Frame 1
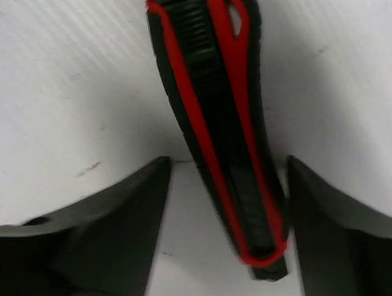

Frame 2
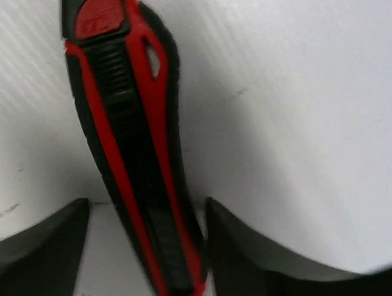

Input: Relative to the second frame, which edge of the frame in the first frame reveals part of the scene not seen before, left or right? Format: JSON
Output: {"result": "left"}
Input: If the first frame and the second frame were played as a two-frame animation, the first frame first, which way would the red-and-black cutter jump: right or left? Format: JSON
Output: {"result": "left"}
